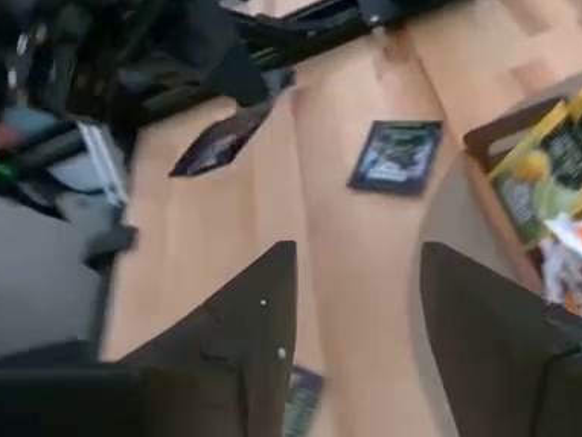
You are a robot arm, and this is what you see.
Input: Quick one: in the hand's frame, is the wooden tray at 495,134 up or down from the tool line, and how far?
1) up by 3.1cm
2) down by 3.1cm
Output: 2
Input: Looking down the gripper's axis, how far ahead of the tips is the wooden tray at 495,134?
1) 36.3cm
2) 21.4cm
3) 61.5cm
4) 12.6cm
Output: 2
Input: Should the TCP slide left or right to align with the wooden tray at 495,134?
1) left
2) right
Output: 2
